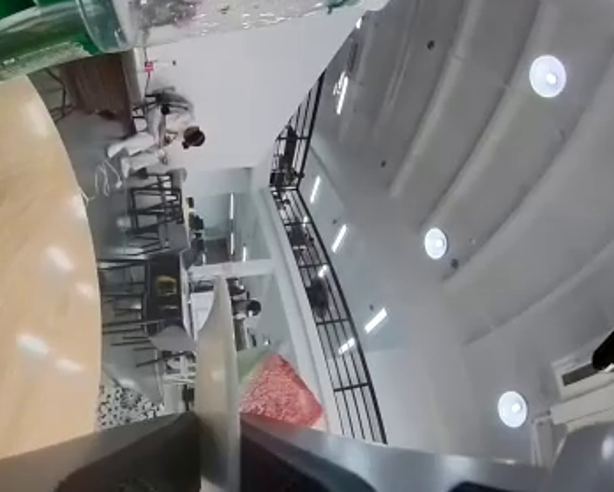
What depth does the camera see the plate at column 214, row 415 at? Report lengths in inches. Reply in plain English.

The camera is separated from the plate at column 214, row 415 by 3.2 in.

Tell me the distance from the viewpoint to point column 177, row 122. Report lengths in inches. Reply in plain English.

The distance from the camera to point column 177, row 122 is 99.9 in.

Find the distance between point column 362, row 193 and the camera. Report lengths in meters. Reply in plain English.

The distance between the lens and point column 362, row 193 is 6.539 m.

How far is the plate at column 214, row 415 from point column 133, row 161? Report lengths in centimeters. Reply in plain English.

distance from the plate at column 214, row 415 to point column 133, row 161 is roughly 315.7 cm

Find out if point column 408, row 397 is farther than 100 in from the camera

Yes.

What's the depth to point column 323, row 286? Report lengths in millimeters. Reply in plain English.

From the lens, point column 323, row 286 is about 5602 mm away.

